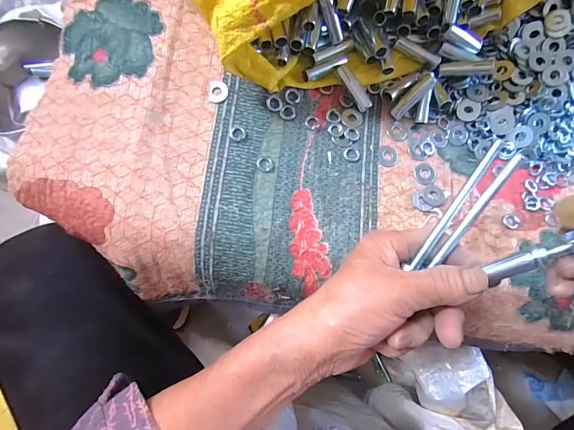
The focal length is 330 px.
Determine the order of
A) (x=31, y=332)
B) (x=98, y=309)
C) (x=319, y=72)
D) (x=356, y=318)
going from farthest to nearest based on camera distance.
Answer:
(x=319, y=72)
(x=98, y=309)
(x=31, y=332)
(x=356, y=318)

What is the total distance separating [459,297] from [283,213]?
0.443 ft

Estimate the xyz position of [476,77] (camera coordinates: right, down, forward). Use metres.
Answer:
(0.170, -0.124, 0.300)

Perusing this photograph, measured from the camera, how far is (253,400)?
8.03 inches

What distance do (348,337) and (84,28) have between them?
32.9 centimetres

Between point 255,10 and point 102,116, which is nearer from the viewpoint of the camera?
point 255,10

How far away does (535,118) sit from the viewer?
291mm

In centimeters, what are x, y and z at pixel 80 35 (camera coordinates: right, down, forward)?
(-17.9, -15.6, 29.1)

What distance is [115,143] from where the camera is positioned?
0.259 metres

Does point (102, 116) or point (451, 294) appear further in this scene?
point (102, 116)

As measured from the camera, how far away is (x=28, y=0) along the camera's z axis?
427 millimetres

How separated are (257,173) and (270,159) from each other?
16mm

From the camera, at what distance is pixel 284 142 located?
280 mm

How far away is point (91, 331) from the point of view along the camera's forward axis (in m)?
0.247

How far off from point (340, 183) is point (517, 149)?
16.2 centimetres

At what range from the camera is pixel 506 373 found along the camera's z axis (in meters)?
0.794

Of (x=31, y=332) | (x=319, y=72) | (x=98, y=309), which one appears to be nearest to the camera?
(x=31, y=332)

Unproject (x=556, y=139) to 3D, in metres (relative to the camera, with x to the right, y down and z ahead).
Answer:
(0.238, -0.067, 0.295)

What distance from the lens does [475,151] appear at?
299 millimetres

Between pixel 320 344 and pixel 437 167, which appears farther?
pixel 437 167

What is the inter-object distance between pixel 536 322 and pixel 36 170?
0.426 m

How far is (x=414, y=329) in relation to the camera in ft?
0.702

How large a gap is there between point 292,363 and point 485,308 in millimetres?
177
